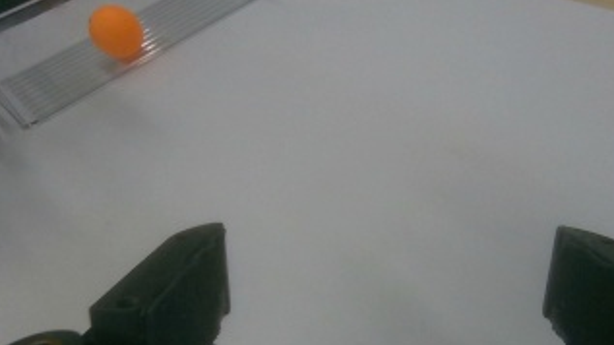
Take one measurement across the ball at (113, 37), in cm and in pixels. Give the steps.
True size: about 4.0 cm
Opposite edges: (102, 51), (132, 14)
Size in the image = sqrt((132 - 102)^2 + (51 - 14)^2) = 48 px
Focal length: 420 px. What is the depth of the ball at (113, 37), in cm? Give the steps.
Depth = focal length * true size / size in the image = 420 * 4.0 / 48 = 35.0 cm
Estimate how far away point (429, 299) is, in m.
0.194
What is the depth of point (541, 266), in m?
0.197
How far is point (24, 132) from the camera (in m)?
0.316
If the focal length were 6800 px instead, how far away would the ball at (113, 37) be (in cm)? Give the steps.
Depth = focal length * true size / size in the image = 6800 * 4.0 / 48 = 566.7 cm
